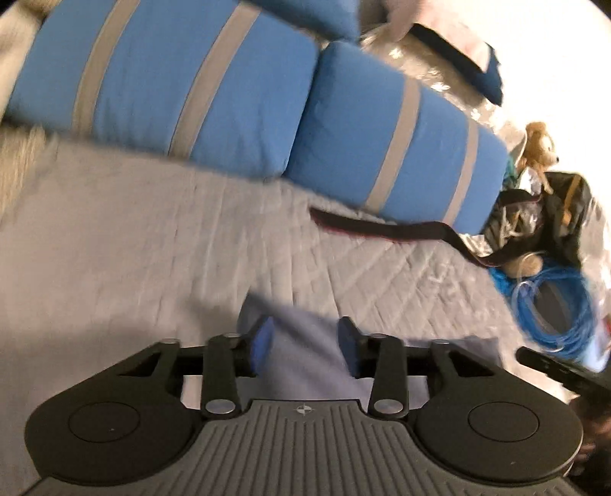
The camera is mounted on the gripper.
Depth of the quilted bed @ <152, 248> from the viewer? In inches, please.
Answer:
11.6 in.
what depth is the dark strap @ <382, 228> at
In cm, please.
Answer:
54.8 cm.
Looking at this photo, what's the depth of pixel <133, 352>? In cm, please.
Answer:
20.1 cm.
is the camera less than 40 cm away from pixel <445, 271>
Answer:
No.
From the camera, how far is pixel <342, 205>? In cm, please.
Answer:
55.9 cm.
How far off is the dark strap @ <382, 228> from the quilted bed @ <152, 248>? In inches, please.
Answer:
16.4 in.
